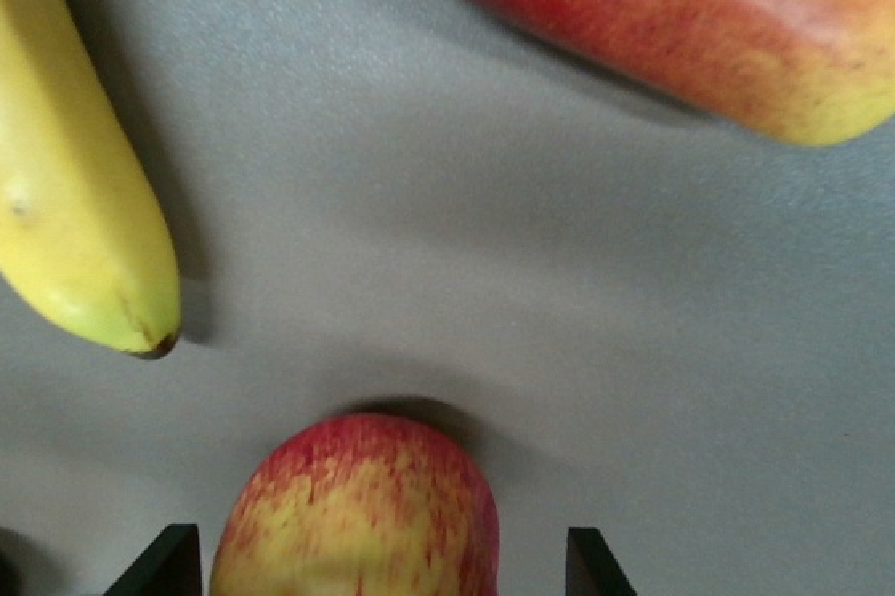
Q: Do we move right or left to line up with the banana?
(A) right (B) left
A: (B) left
Q: Tell the distance of the fingers tips to the apple @ (355, 595).
(A) 88 mm (B) 309 mm (C) 165 mm (D) 47 mm
A: (D) 47 mm
Q: I'd like to know the vertical offset, gripper frame, from my fingers' line to the banana.
(A) up 106 mm (B) down 106 mm
A: (A) up 106 mm
